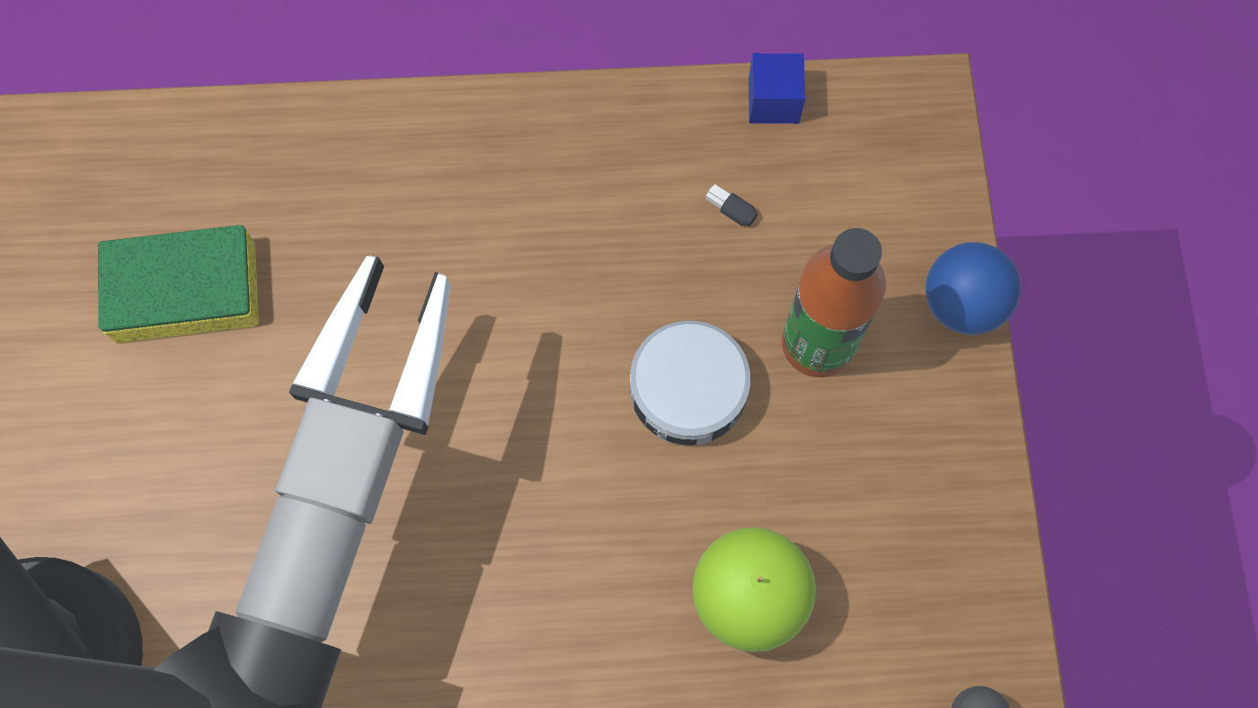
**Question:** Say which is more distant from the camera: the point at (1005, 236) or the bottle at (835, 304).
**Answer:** the point at (1005, 236)

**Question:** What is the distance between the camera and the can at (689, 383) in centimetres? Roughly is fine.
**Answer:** 94 cm

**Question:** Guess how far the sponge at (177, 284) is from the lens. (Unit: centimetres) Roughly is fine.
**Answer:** 97 cm

